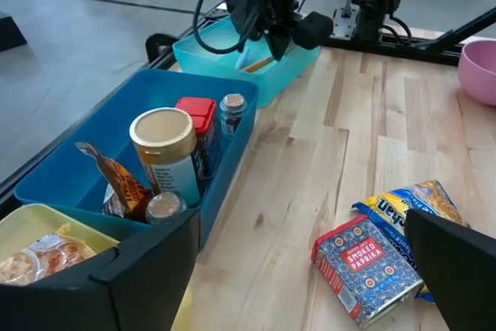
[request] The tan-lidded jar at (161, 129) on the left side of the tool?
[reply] Yes
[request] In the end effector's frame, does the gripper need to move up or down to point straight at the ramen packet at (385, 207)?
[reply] down
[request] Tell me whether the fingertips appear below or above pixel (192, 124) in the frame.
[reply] Below
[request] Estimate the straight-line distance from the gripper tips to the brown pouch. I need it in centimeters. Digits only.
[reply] 23.2
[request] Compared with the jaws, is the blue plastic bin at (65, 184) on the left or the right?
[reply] left
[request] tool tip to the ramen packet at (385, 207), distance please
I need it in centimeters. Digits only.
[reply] 24.3
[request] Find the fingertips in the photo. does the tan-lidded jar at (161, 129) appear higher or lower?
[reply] Higher
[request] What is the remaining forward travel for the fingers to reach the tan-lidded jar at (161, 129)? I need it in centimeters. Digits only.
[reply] 18.6
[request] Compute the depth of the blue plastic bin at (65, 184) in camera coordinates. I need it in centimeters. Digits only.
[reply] 33.6
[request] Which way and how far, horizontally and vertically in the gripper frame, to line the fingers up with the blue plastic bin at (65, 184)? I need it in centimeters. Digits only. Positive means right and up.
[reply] [-25.5, -7.6]
